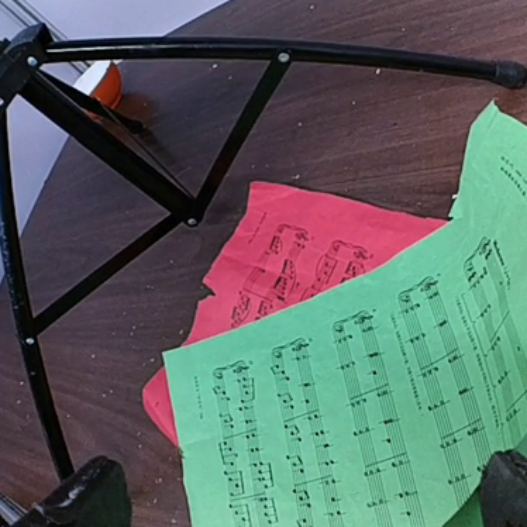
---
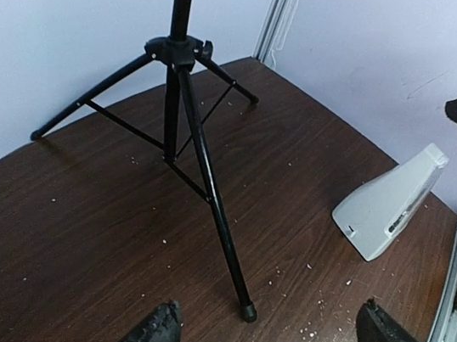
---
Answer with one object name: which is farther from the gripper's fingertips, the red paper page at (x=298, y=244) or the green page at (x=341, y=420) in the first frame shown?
red paper page
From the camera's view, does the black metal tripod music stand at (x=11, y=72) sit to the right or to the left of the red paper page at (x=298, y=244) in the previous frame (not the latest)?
left
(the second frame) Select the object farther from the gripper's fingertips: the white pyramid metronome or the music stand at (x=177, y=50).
white pyramid metronome
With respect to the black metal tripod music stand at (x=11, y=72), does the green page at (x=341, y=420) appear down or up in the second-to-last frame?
down
